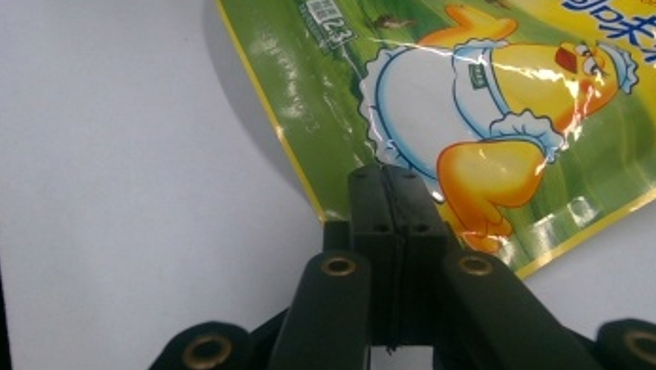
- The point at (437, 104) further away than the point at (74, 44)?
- no
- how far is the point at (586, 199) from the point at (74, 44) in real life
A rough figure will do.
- about 0.16 meters
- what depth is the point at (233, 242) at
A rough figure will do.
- about 0.11 meters
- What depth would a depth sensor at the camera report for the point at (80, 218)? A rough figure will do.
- about 0.11 meters
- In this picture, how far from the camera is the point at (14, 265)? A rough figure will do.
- about 0.10 meters
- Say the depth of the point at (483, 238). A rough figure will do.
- about 0.09 meters
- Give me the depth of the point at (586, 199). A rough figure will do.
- about 0.11 meters
